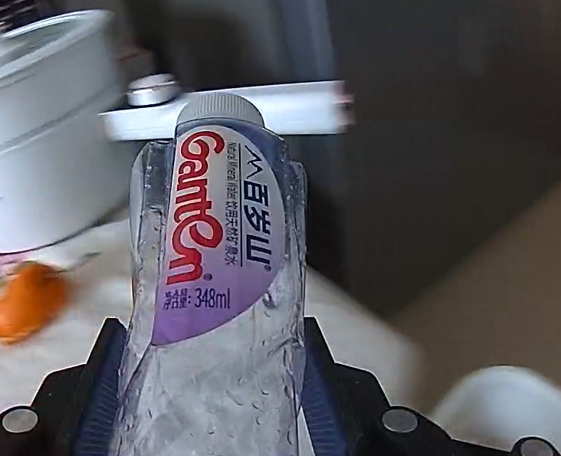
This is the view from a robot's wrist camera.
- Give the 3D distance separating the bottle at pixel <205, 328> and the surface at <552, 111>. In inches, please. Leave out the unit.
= 30.9
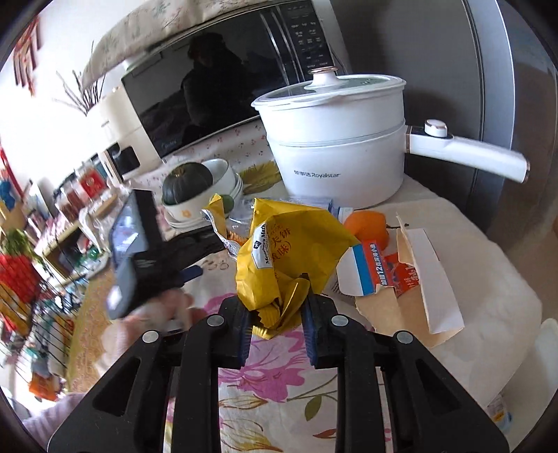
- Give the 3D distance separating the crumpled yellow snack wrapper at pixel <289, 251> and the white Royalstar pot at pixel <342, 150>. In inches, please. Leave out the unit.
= 6.8
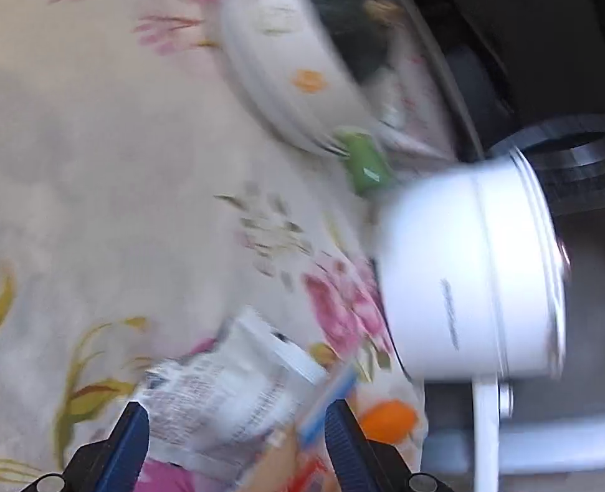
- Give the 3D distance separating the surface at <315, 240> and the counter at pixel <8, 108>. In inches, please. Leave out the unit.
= 9.0
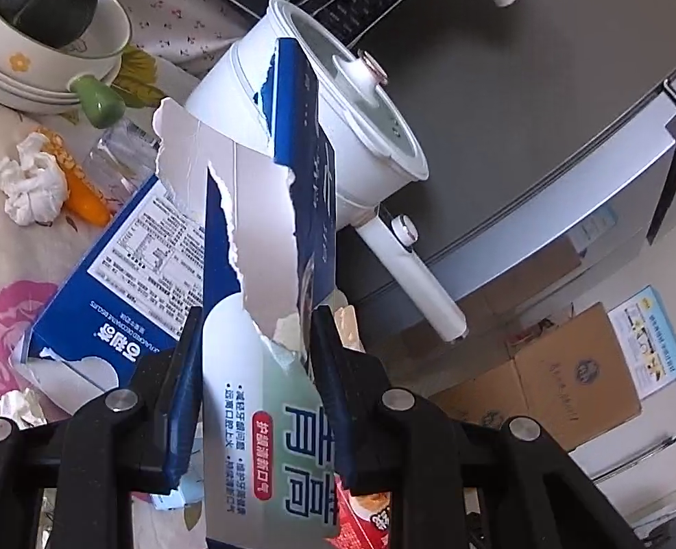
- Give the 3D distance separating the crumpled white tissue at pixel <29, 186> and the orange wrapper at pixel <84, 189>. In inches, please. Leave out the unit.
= 1.9
